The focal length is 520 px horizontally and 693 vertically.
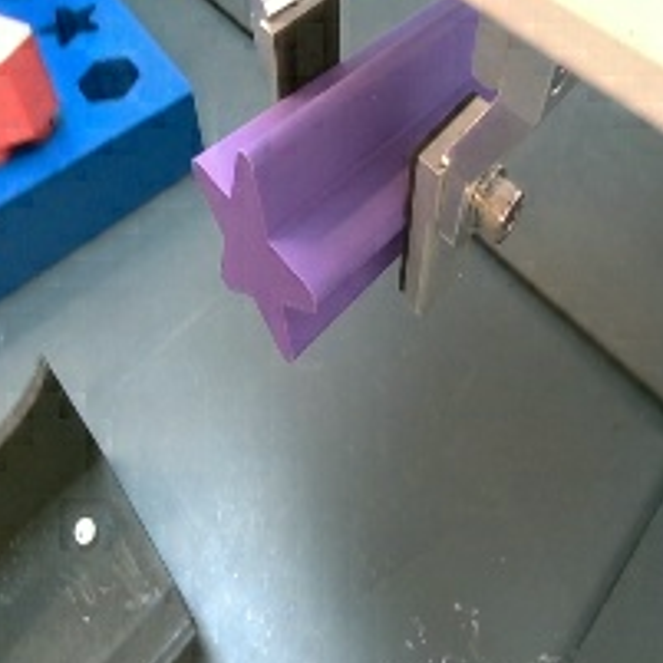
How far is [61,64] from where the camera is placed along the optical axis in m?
0.37

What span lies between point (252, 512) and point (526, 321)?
0.628 ft

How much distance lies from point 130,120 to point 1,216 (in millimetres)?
89

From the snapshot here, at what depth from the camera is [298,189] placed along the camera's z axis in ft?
0.39

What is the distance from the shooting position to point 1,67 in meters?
0.29

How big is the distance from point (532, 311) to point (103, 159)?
0.29 metres

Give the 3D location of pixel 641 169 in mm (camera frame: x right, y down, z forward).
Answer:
(180, -70, 291)

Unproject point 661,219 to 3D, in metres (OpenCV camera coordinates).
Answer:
(0.188, -0.048, 0.287)

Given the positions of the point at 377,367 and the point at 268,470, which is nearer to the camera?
the point at 268,470

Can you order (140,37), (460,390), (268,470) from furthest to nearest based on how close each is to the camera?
(140,37), (460,390), (268,470)

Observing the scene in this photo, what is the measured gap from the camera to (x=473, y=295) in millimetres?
337

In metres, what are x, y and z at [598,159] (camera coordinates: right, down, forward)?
(0.161, -0.078, 0.304)

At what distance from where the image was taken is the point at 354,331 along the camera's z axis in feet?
1.07

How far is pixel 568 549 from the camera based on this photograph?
26.6 centimetres

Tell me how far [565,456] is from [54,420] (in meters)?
0.27

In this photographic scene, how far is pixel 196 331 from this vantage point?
0.33m

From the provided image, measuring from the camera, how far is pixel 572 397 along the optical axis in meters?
0.30

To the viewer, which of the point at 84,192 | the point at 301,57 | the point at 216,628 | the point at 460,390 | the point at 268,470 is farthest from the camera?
the point at 84,192

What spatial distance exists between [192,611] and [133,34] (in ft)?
1.02

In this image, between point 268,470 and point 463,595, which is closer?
point 463,595

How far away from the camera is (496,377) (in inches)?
12.21

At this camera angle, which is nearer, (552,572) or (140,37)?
(552,572)

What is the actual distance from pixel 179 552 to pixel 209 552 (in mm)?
15
